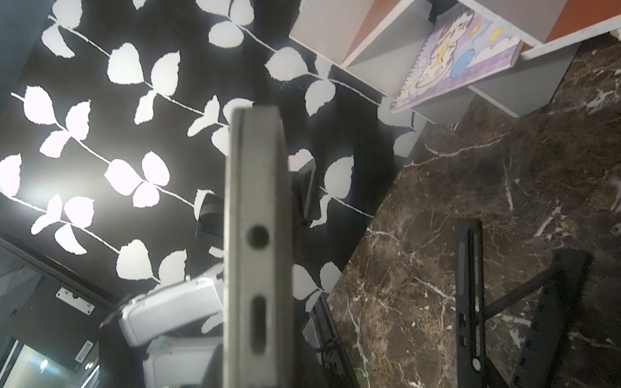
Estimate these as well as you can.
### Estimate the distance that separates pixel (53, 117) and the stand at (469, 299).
About 0.919 m

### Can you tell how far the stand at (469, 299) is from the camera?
About 0.326 m

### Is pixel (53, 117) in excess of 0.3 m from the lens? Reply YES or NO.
YES

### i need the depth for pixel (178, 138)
About 0.782 m

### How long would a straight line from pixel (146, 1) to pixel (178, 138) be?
About 0.321 m

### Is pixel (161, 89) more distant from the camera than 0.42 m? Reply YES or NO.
YES

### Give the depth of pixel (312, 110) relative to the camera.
About 0.826 m

